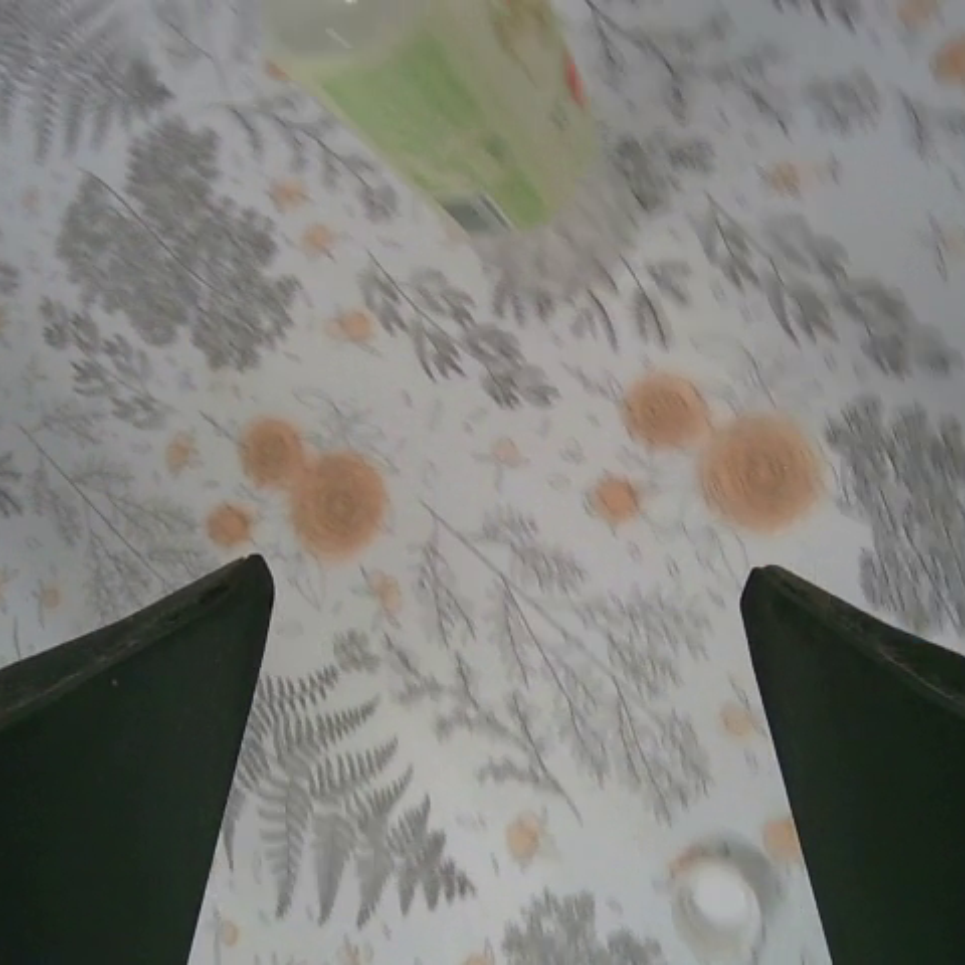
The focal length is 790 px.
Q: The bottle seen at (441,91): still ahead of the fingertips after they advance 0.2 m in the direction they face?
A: no
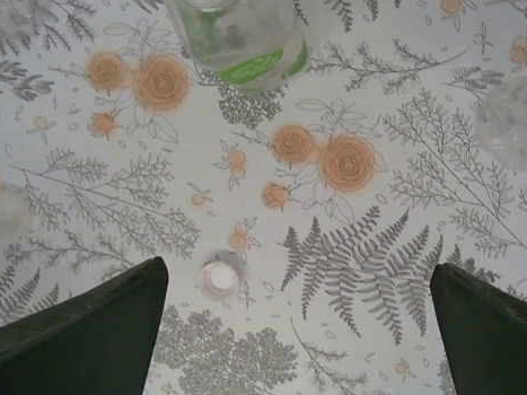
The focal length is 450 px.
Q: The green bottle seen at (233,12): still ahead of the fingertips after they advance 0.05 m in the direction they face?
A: yes
